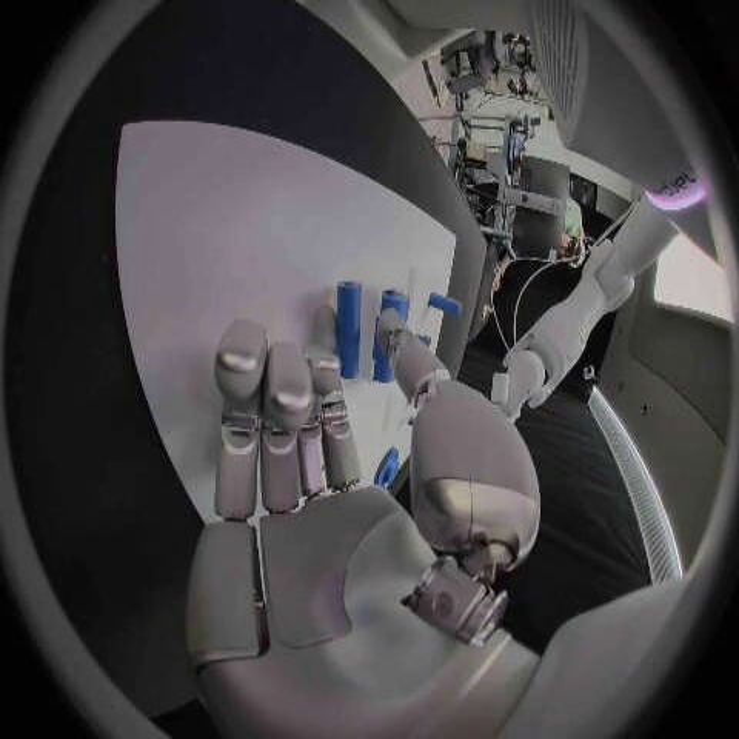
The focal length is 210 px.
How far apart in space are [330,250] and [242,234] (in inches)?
2.20

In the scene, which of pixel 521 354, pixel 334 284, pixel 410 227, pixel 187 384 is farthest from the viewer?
pixel 521 354

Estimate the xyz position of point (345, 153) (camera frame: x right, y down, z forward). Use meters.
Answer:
(-0.012, -0.110, 0.103)

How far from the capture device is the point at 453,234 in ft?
0.939

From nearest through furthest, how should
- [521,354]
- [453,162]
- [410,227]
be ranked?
[410,227] < [521,354] < [453,162]

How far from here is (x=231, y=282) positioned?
0.082 meters

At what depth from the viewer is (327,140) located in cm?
9.1

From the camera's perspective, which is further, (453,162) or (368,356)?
(453,162)

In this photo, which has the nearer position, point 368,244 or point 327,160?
point 327,160

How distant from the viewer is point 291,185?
0.286ft

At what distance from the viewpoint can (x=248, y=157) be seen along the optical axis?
66 millimetres

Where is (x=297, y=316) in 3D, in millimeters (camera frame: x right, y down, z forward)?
(-40, -25, 118)

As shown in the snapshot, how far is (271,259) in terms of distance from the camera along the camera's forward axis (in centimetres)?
9.4

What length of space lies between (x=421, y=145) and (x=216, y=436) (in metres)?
0.261

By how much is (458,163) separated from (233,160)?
1399 millimetres

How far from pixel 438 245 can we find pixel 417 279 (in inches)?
2.59

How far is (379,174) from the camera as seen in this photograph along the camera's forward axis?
131mm

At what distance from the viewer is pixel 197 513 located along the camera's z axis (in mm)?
94

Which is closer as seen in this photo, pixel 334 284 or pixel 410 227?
pixel 334 284

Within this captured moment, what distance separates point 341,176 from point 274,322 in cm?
8.3

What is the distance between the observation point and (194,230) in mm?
61

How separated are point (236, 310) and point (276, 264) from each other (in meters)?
0.028

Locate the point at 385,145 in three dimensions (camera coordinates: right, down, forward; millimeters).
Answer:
(16, -140, 124)
